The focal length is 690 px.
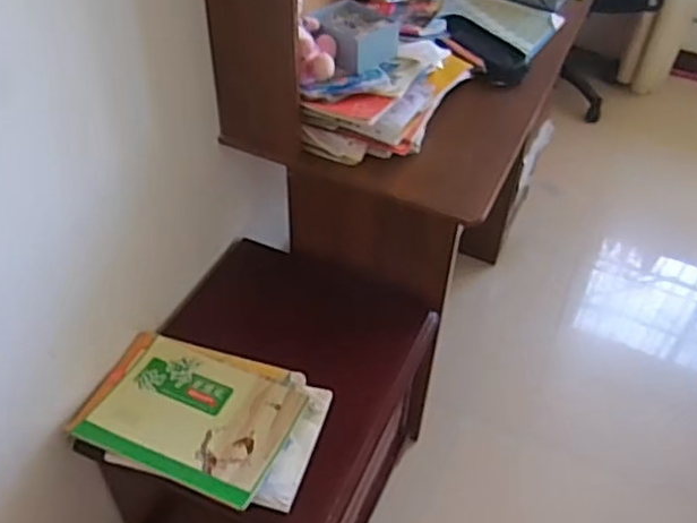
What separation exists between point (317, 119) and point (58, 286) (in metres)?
0.408

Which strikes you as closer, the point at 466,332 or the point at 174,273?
the point at 174,273

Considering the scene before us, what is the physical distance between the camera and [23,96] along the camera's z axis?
30.86 inches

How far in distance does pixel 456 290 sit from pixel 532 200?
33.1 centimetres

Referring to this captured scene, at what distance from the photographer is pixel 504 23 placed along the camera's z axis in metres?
1.378

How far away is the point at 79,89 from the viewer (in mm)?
832

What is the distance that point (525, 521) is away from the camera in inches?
60.30

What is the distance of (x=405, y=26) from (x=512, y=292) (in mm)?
849

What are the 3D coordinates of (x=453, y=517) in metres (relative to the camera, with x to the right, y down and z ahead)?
(0.240, 0.576, 1.565)

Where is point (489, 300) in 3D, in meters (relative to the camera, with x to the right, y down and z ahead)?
(0.369, 0.100, 1.769)

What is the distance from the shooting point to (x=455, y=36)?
4.100 ft

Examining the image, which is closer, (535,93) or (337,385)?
(337,385)

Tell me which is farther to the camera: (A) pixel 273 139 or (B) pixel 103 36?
(A) pixel 273 139

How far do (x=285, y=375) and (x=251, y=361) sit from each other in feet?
0.182

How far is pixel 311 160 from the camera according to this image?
1063 millimetres

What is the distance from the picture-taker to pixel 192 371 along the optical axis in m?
1.052

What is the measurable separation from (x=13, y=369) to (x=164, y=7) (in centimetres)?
48.2

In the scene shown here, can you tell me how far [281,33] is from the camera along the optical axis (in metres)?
0.920

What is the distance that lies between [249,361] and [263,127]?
352 mm

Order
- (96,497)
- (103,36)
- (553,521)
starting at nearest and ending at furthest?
1. (103,36)
2. (96,497)
3. (553,521)

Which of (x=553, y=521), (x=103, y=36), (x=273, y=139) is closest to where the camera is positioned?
(x=103, y=36)

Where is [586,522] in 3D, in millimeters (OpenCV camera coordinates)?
(526, 572, 1496)

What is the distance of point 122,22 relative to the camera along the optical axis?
2.757ft
